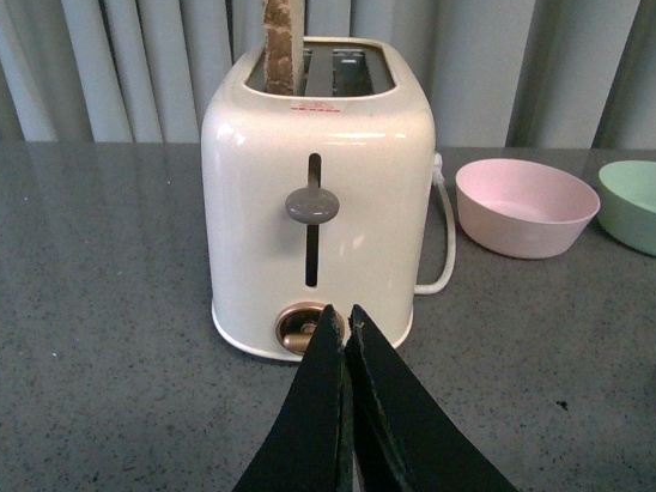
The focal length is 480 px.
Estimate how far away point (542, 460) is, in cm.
24.7
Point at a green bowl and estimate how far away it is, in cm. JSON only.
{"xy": [633, 187], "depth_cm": 46.3}
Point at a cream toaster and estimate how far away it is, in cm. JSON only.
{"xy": [317, 175], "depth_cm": 22.6}
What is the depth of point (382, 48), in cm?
36.1
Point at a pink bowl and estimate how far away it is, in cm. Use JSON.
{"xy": [548, 205], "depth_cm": 44.5}
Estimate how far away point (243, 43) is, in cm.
54.8
